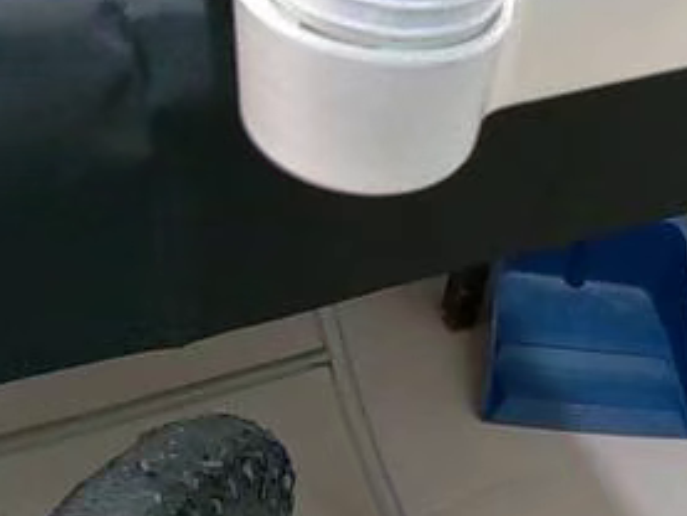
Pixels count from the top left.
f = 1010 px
Measured from the camera, pixel column 559, row 338 is 1.001 m away.
The estimated distance from pixel column 202, row 107 to pixel column 534, row 341 is 0.796 m.
As for pixel column 157, row 135 and pixel column 368, row 487, the farther away is pixel column 368, row 487.
Of pixel column 638, row 435 and pixel column 202, row 107, the one nearer the lens is pixel column 202, row 107.
The straight-line distance between pixel column 157, row 135 and pixel column 638, row 435 is 0.819 m.
The depth of pixel column 651, row 363 is 0.990 m.
